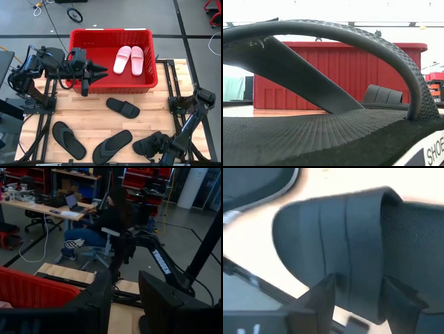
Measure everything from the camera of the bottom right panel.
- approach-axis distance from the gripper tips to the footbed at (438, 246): 1 centimetre
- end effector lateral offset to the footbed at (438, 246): Right 6 centimetres
